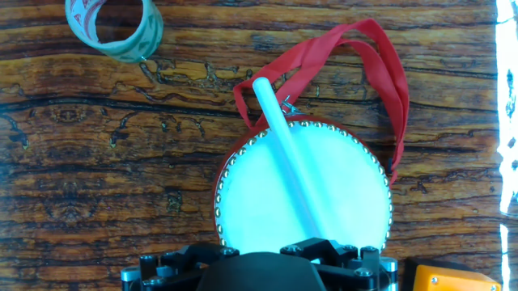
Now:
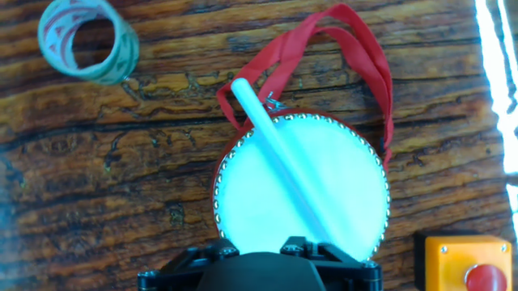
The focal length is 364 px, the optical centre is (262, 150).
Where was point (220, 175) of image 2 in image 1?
[227, 170]
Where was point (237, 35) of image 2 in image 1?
[262, 34]
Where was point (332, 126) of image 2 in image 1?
[346, 139]
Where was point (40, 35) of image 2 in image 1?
[67, 3]
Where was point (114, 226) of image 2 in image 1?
[110, 203]
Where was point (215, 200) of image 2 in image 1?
[218, 194]
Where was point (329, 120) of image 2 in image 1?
[343, 132]
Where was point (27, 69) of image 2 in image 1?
[47, 34]
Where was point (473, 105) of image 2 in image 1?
[484, 140]
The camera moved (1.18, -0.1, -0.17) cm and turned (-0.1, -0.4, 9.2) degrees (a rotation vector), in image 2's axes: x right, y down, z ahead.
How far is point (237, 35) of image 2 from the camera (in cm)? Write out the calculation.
In image 1: (262, 34)
Lens distortion: small
Without the rotation = (262, 34) rotated by (0.1, 0.4, -9.2) degrees = (246, 35)
Disparity in x = 246 - 237 = 9 px, too small to triangulate
Depth by eye ≈ 44.8 cm
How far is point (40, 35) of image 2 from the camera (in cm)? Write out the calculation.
In image 1: (67, 3)
Lens distortion: small
Without the rotation = (67, 3) rotated by (0.1, 0.4, -9.2) degrees = (49, 36)
Disparity in x = 49 - 40 = 9 px, too small to triangulate
Depth by eye ≈ 38.4 cm
